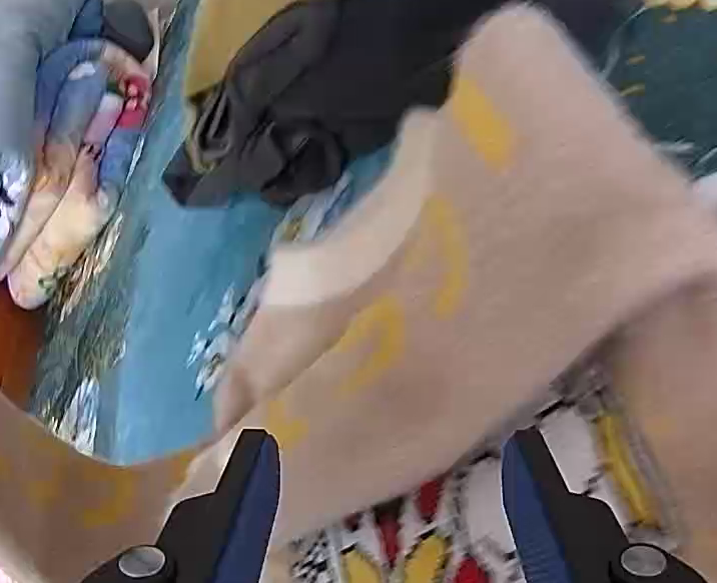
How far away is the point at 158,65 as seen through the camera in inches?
51.18

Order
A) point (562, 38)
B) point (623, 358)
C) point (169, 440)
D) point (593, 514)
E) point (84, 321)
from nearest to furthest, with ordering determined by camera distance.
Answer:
point (593, 514), point (623, 358), point (562, 38), point (169, 440), point (84, 321)

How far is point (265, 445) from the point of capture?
113 millimetres

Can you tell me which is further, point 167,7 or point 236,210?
point 167,7

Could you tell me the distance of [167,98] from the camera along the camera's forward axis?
1075 millimetres

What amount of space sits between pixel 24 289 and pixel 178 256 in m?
0.699

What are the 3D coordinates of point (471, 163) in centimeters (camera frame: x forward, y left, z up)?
(23.9, -4.5, 5.1)

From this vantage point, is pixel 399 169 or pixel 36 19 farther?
pixel 36 19

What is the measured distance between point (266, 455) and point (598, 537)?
6.1cm

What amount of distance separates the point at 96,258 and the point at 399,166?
860 mm

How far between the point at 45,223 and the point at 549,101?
41.72 inches

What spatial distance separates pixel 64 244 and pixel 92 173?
0.489 ft

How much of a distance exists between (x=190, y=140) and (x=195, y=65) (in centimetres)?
7.4

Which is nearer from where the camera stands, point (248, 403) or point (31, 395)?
point (248, 403)

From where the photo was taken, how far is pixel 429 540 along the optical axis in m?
0.234

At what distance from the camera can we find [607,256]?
0.186 meters

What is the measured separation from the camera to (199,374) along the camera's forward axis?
0.529 metres

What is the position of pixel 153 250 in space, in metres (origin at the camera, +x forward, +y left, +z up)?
(0.772, 0.268, 0.052)

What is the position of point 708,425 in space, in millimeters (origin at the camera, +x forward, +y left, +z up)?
(160, -104, -40)

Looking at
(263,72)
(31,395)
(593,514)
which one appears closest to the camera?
(593,514)

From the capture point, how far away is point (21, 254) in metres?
1.087

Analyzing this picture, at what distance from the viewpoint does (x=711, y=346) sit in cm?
16.7

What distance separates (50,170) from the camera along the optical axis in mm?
971
